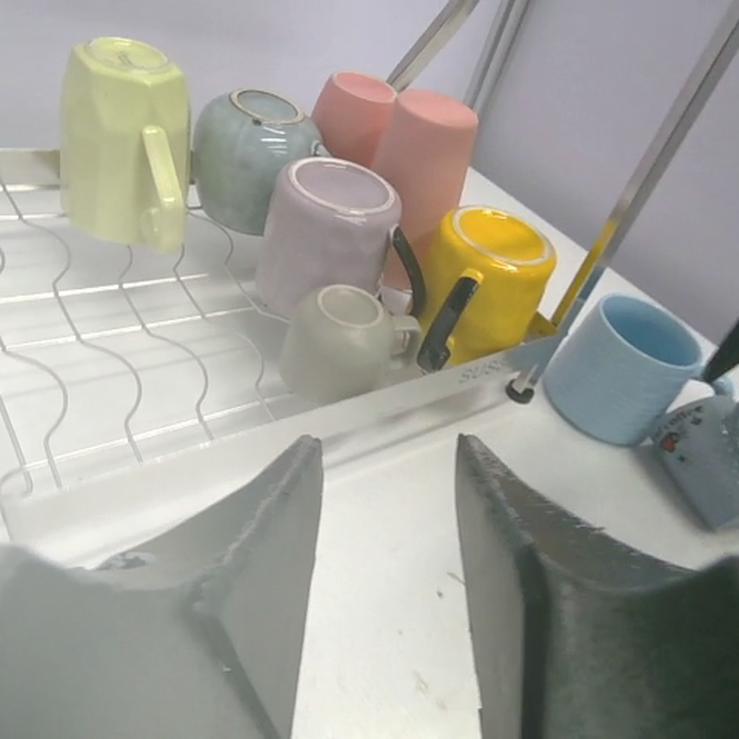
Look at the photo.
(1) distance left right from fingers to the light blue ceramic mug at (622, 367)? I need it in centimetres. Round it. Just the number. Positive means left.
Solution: -17
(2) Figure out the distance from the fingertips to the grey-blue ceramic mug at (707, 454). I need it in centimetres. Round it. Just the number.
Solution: 37
